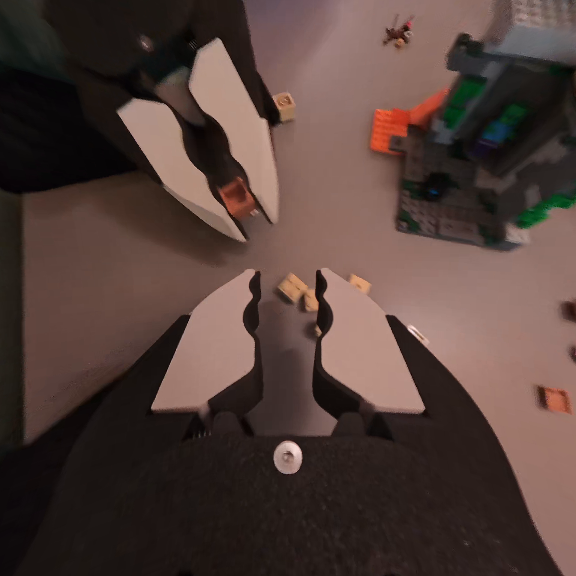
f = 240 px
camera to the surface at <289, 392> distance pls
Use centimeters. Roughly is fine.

17 centimeters

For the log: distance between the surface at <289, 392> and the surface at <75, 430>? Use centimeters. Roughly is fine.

13 centimeters

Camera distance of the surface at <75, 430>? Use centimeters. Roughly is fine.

15 centimeters

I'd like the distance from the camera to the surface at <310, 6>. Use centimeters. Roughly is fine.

28 centimeters

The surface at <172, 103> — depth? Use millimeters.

151 millimeters

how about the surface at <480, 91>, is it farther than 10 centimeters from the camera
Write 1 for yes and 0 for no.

1

